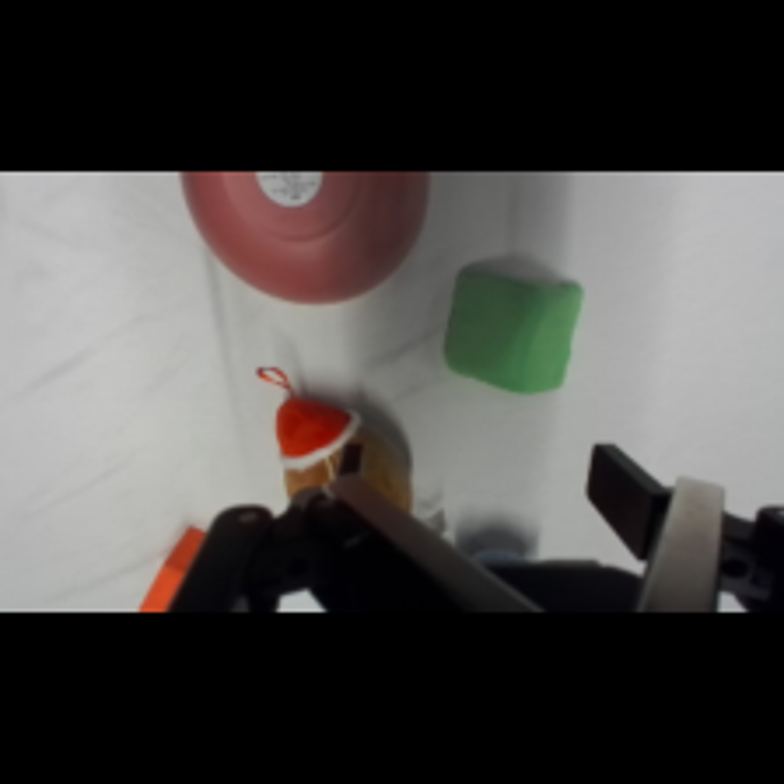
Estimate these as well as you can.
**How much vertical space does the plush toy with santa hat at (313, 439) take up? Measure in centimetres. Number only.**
6.7

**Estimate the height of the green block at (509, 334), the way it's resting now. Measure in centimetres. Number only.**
4.4

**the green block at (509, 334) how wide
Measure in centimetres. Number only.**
9.0

